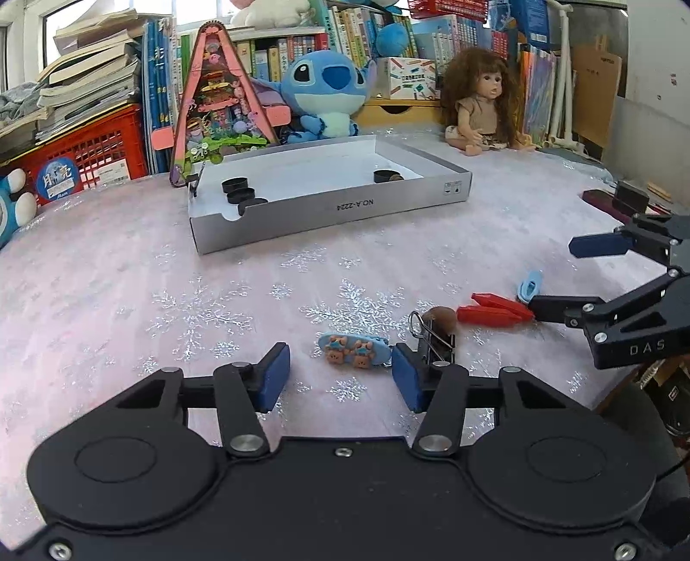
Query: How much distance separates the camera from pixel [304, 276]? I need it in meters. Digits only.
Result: 0.234
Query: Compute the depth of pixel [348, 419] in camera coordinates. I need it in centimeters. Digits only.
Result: 14.1
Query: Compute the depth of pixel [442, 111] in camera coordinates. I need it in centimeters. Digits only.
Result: 63.3
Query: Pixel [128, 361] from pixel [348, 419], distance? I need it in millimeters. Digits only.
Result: 138
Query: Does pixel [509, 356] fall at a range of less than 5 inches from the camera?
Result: No.
